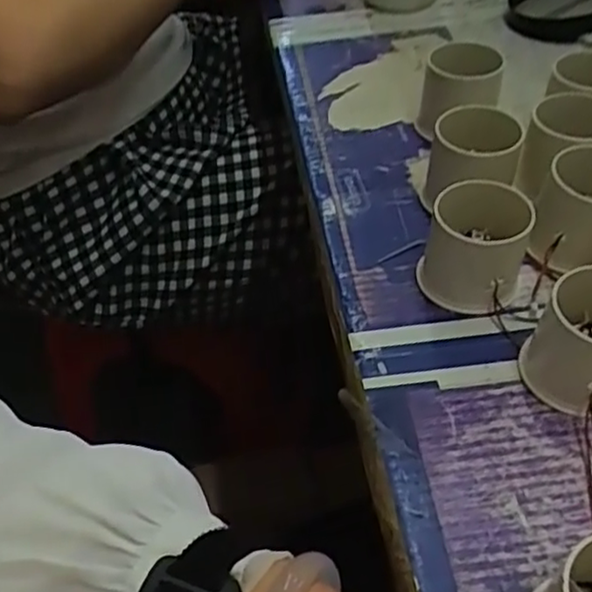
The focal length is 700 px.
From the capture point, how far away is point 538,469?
32.2cm

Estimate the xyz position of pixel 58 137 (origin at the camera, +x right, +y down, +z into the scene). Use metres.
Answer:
(-0.207, -0.137, 0.605)

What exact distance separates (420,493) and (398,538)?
0.02 m

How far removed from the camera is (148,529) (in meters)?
0.25

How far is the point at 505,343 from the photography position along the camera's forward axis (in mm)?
373

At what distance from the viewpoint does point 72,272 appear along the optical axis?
0.62 meters

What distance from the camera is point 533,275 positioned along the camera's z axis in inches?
15.88

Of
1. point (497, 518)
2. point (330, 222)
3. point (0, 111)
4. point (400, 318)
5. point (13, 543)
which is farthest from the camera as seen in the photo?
point (0, 111)

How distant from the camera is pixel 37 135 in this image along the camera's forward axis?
582 millimetres

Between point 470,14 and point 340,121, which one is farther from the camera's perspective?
point 470,14

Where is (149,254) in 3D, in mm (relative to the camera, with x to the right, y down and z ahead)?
(-132, -37, 624)

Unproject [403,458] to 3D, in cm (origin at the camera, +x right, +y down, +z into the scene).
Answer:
(5.0, 7.6, 32.5)

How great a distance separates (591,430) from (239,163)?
16.12 inches

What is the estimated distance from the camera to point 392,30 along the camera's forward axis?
62.6cm

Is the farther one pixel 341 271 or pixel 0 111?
pixel 0 111

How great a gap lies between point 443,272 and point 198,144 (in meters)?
0.33

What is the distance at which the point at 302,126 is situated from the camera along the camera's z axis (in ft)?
1.69

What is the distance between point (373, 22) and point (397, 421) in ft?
1.38

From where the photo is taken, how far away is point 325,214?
44.5 cm

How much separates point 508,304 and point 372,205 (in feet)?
0.38

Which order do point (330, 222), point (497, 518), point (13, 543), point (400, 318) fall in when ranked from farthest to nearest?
point (330, 222)
point (400, 318)
point (497, 518)
point (13, 543)

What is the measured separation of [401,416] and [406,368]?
0.102 feet

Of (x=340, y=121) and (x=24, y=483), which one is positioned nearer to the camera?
(x=24, y=483)
